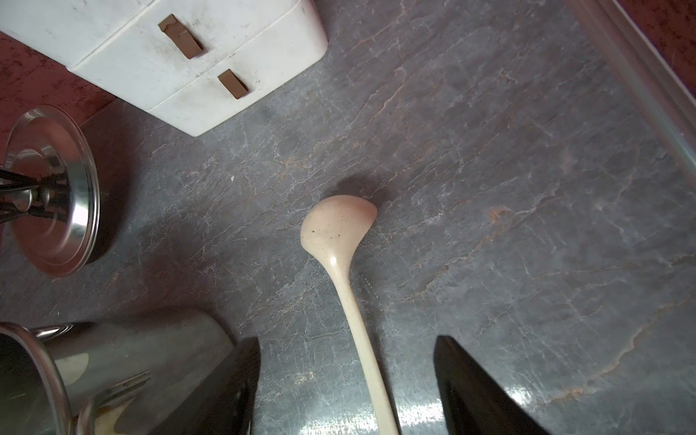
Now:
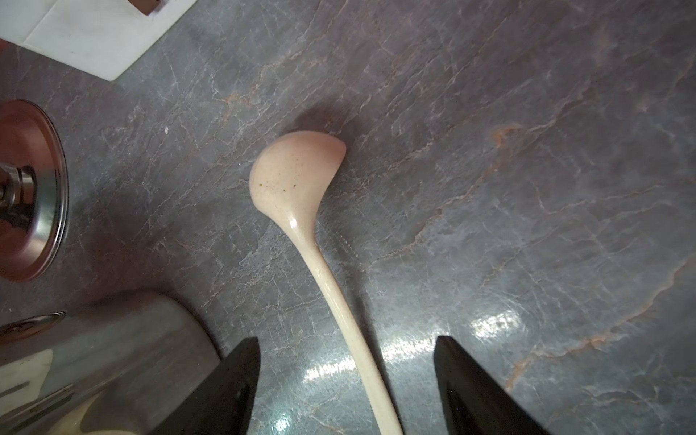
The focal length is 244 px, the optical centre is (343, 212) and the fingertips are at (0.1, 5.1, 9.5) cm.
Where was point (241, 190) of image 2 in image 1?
[286, 232]
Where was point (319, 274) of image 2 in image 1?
[348, 306]
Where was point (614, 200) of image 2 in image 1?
[583, 273]
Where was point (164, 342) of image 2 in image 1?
[196, 358]
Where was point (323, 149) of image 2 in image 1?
[362, 210]
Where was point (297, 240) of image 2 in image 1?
[335, 277]
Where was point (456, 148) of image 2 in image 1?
[461, 219]
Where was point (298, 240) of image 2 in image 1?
[336, 277]
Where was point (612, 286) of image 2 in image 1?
[586, 345]
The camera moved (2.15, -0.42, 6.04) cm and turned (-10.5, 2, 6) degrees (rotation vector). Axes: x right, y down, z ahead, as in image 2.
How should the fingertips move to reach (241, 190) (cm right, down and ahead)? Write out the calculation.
In image 1: (286, 232)
Lens distortion: small
Corrected for the turn = (286, 232) rotated by (10.5, -2, -6) degrees = (277, 194)
Disparity in x = 277 - 241 = 36 px
Pixels from centre = 277 - 343 = -66 px
Depth = (focal length · move right - pixels from centre · move ahead) / disparity = (244 · 2.15 - (-66) · 6.04) / 36 = (524.6 - (-398.64)) / 36 = 923.24 / 36 = 25.6 cm
Right of the camera ≈ -10.8 cm
Down from the camera ≈ -2.1 cm
From the fingertips = (right, down, depth) - fingertips = (-10.8, -2.1, 25.6) - (0.1, 5.1, 9.5) = (-10.9, -7.2, 16.1) cm
If I closed now, would that point be between the fingertips? no
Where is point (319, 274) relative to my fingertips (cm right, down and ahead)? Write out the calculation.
In image 1: (348, 306)
Lens distortion: small
Corrected for the turn = (348, 306) rotated by (10.5, -2, -6) degrees = (346, 257)
Disparity in x = 346 - 319 = 27 px
Pixels from centre = 346 - 343 = 3 px
Depth = (focal length · move right - pixels from centre · move ahead) / disparity = (244 · 2.15 - 3 · 6.04) / 27 = (524.6 - 18.12) / 27 = 506.48 / 27 = 18.8 cm
Right of the camera ≈ -1.9 cm
Down from the camera ≈ 4.4 cm
From the fingertips = (right, down, depth) - fingertips = (-1.9, 4.4, 18.8) - (0.1, 5.1, 9.5) = (-2.0, -0.7, 9.3) cm
If I closed now, would that point be between the fingertips? no
